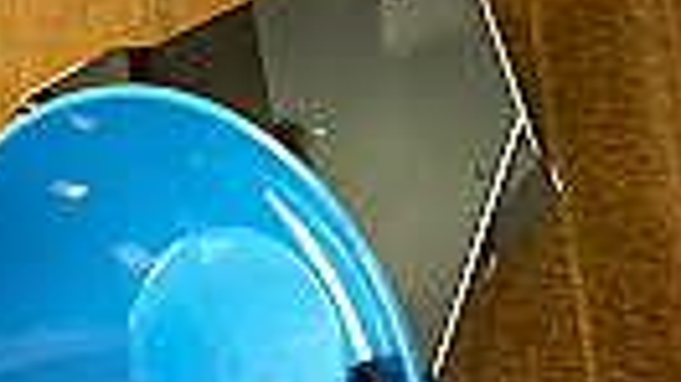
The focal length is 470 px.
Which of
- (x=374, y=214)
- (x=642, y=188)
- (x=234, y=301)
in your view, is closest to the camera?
(x=234, y=301)

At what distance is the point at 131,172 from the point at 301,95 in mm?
321

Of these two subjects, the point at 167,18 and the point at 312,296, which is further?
the point at 167,18

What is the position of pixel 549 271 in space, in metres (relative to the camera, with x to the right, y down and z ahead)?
(0.280, 0.107, 0.648)

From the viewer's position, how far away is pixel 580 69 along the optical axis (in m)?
0.638

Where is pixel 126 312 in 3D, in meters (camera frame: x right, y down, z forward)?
(-0.089, 0.050, 0.190)

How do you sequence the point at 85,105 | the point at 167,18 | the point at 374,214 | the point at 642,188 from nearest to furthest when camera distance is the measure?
the point at 85,105
the point at 374,214
the point at 642,188
the point at 167,18

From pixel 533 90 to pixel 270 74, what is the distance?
1.242ft

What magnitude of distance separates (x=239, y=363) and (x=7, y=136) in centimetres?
11.4

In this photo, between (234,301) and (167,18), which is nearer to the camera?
(234,301)

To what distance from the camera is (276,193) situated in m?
0.160

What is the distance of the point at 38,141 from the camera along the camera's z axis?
15.6cm

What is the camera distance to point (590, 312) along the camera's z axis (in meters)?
0.634

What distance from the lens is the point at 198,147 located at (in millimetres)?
158

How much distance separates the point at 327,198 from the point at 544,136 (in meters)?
0.583

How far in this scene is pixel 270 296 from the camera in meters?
0.172

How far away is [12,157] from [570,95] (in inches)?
25.78

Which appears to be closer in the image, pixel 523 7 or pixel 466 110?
pixel 466 110

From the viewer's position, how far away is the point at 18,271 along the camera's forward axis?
0.562 ft

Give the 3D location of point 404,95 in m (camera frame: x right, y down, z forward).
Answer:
(0.060, -0.090, 0.437)

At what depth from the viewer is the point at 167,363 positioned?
184mm

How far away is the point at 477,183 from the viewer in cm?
40.1

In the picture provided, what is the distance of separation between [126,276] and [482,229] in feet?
0.956
